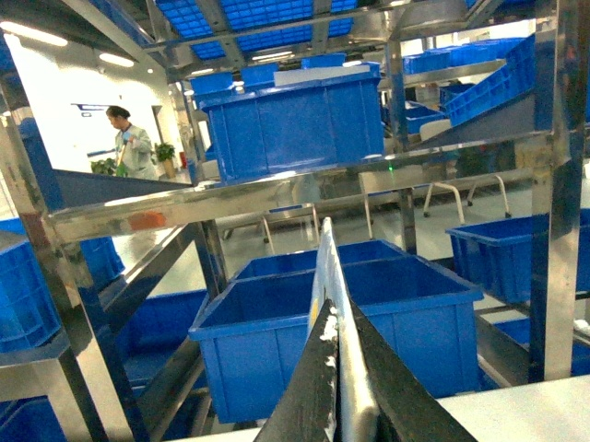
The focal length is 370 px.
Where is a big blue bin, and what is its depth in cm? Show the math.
Location: (318, 123)
Endpoints: (212, 141), (379, 113)
Size in pixels = √((379 - 212)² + (141 - 113)²) = 169 px
Real size ≈ 32.7 cm
Depth = focal length × real size / size in pixels = 370 × 32.7 / 169 = 71.6 cm
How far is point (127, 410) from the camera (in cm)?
54.5
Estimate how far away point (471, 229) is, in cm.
121.0
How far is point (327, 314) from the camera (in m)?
0.087
